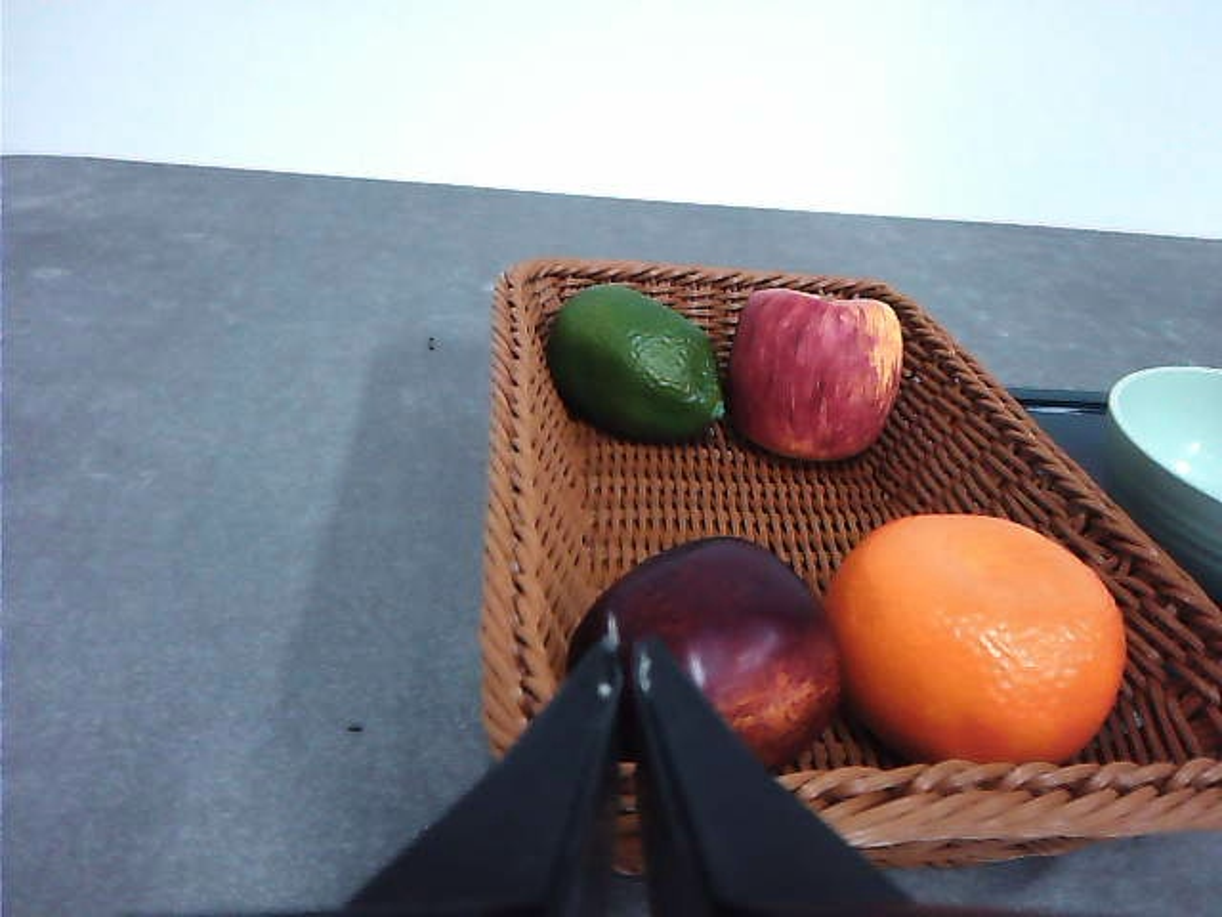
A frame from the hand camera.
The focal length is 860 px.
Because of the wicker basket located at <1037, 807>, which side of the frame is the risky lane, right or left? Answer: right
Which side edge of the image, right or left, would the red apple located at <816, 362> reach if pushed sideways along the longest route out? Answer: left
